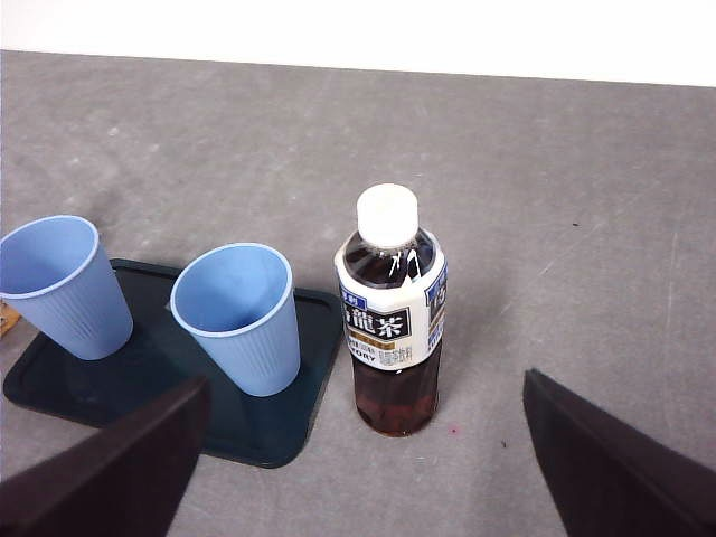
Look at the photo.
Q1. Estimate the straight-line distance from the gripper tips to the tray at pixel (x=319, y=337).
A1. That's about 31.7 centimeters.

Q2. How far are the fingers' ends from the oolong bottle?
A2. 15.0 centimeters away.

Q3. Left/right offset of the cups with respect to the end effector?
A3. Probably 21.8 centimeters to the left.

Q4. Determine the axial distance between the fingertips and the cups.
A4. 22.3 centimeters from the fingertips.

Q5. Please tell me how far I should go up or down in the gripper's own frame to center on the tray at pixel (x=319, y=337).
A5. Go 14.3 centimeters down.

